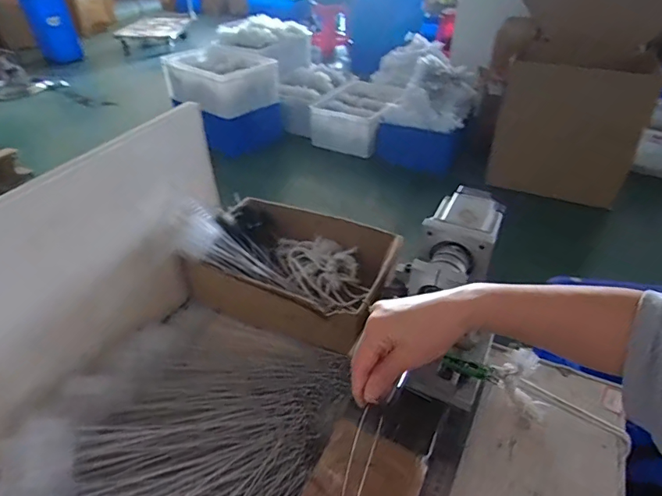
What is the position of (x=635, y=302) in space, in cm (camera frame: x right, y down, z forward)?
(23.8, 4.2, 35.7)

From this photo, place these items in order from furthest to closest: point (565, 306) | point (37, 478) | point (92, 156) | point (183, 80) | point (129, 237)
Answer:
1. point (183, 80)
2. point (129, 237)
3. point (92, 156)
4. point (37, 478)
5. point (565, 306)

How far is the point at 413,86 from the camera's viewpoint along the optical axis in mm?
2320

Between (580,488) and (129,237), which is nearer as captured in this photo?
(580,488)

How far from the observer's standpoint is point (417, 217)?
2.237m

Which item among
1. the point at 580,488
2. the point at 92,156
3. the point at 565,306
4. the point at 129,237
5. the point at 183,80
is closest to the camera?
the point at 565,306

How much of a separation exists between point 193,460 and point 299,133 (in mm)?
2109

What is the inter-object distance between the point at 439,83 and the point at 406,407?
1.984 metres

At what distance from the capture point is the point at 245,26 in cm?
237.2

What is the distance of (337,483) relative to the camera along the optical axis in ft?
1.446

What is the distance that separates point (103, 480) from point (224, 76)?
196.4 cm

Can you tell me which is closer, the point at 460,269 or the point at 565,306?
the point at 565,306

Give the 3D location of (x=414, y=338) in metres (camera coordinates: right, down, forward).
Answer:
(0.072, 0.077, 0.390)

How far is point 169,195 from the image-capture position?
612 millimetres

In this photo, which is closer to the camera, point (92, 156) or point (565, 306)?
point (565, 306)

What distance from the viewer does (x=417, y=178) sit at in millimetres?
2314

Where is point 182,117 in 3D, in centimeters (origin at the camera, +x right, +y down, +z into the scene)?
(-19.4, -17.0, 59.5)

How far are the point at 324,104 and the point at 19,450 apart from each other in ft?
7.322

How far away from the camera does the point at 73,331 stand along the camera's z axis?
0.547m

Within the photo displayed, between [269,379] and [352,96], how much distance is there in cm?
216.6

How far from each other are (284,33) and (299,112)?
19.02 inches

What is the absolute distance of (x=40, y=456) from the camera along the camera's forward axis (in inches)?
17.08

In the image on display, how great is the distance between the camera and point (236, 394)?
0.545 meters
